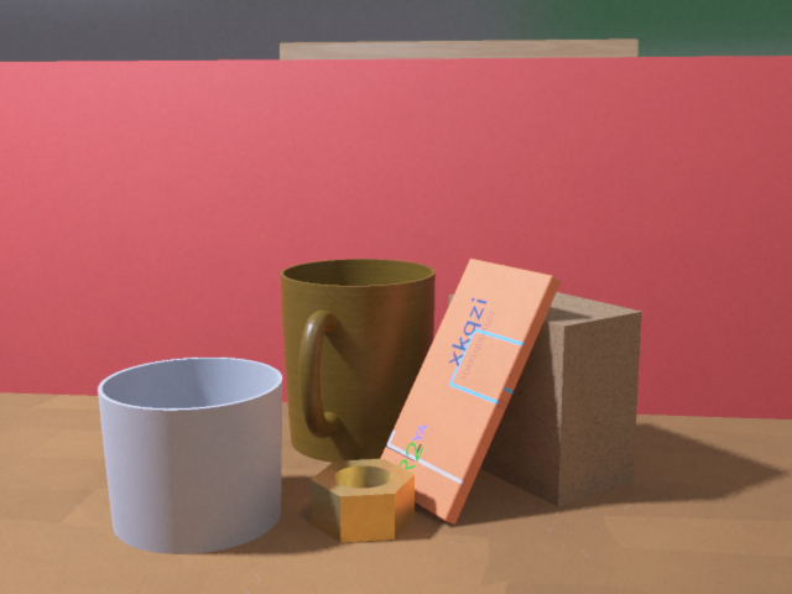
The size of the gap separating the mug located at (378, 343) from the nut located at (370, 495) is 0.028 m.
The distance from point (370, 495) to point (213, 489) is 0.063 m.
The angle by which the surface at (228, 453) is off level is 88°.
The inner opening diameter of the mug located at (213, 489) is 0.073 m.
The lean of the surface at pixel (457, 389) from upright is 30°.
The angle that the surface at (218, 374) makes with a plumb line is 1°.
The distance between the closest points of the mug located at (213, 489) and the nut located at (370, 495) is 0.014 m.
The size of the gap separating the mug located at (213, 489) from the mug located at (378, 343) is 0.017 m.
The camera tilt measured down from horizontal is 12°.
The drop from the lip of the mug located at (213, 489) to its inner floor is 0.058 m.
